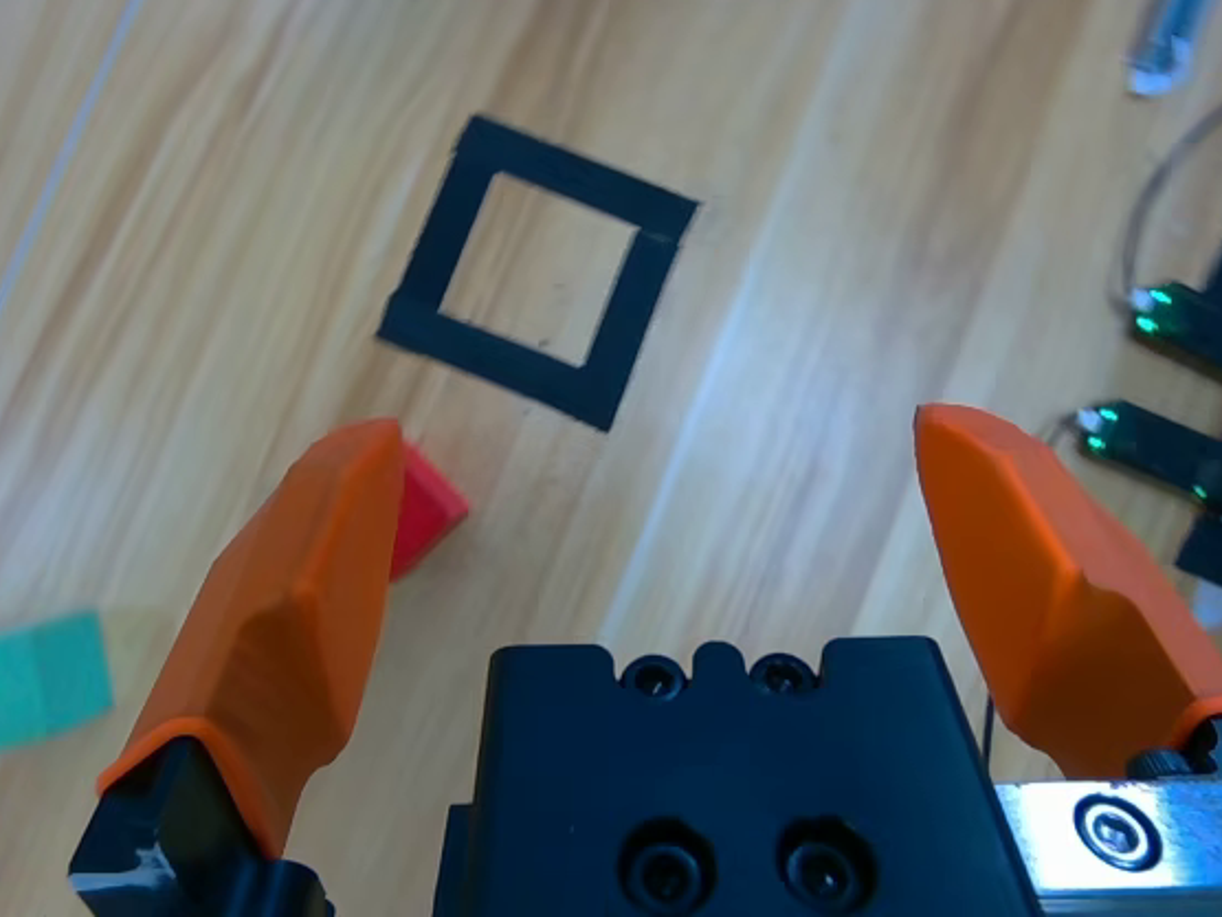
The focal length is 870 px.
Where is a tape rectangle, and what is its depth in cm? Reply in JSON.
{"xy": [537, 271], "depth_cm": 35.4}
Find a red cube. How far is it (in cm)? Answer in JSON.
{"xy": [423, 513], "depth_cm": 30.8}
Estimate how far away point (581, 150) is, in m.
0.358
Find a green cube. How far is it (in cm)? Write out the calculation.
Location: (20, 682)
Edge pixels: (5, 632), (34, 741)
Apparent span = sqrt((34 - 5)^2 + (741 - 632)^2) = 113 px
Actual span ≈ 4.0 cm
Distance = focal length * actual span / apparent span = 870 * 4.0 / 113 = 30.8 cm
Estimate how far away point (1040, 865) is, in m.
0.065
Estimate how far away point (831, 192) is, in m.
0.354
